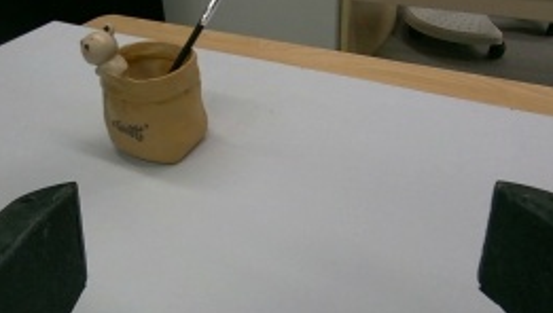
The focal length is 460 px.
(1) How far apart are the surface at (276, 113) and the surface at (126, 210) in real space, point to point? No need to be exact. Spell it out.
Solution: One hundred sixty-seven millimetres.
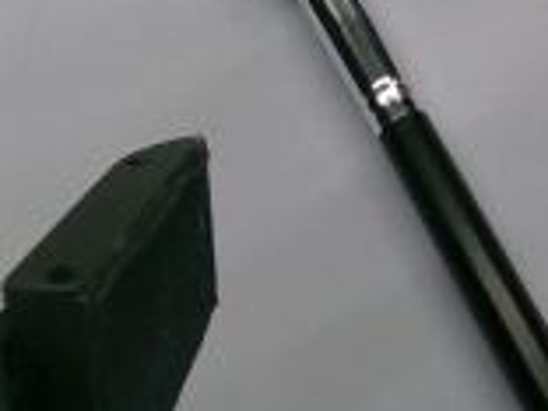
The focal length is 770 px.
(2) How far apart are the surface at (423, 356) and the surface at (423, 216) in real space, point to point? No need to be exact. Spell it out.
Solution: Twenty-eight millimetres.
